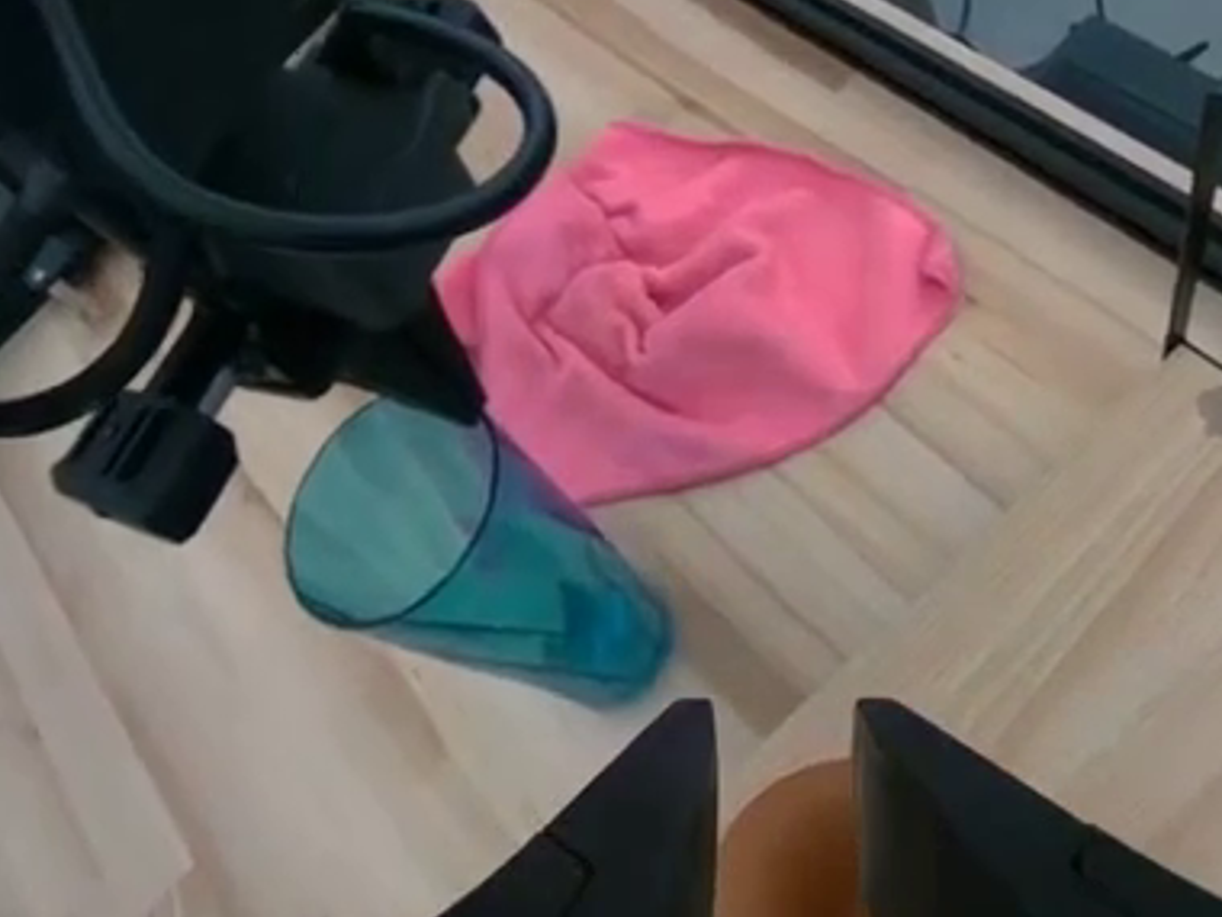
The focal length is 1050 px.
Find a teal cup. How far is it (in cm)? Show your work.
Position in the image: (561, 629)
Edges: (456, 660), (520, 450)
Span in pixels = √((520 − 456)² + (660 − 450)²) = 220 px
True span ≈ 7.5 cm
Depth = focal length × true span / span in pixels = 1050 × 7.5 / 220 = 35.8 cm
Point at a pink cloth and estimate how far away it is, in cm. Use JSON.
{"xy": [702, 297], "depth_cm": 49.0}
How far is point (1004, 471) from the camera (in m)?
0.45
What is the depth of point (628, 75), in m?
0.60
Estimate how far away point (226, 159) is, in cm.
23.9
